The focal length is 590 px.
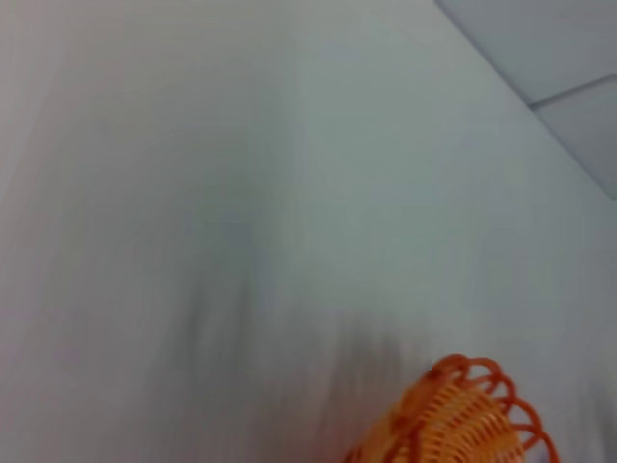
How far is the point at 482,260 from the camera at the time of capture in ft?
1.22

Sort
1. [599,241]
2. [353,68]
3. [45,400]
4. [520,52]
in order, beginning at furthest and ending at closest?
[599,241] → [520,52] → [353,68] → [45,400]

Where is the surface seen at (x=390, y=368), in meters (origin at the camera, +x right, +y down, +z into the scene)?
(0.041, 0.062, 0.271)

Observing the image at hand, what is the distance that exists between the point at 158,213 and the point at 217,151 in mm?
39

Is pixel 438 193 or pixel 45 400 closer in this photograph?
pixel 45 400

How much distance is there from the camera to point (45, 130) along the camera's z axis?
17.1cm

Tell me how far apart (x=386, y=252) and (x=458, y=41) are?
21.1 centimetres

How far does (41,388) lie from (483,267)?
0.28m

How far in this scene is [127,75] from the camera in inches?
7.79

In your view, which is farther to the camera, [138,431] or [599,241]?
[599,241]

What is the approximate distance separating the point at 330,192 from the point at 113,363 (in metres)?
0.13

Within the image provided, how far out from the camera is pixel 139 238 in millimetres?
186

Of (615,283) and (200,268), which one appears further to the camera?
(615,283)

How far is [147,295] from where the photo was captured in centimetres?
18.3

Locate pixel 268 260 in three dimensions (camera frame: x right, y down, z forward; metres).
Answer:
(-0.013, 0.010, 0.227)

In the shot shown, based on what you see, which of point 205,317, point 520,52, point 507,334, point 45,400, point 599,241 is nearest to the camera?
point 45,400

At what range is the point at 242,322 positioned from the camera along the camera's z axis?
21.0 cm

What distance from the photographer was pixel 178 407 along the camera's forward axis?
18.2 centimetres

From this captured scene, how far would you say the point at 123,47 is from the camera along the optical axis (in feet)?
0.66

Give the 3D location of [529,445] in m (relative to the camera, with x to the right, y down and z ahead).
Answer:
(0.137, 0.128, 0.358)

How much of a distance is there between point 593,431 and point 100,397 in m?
0.42

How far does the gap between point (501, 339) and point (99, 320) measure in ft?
0.90

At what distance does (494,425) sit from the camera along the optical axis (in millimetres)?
257
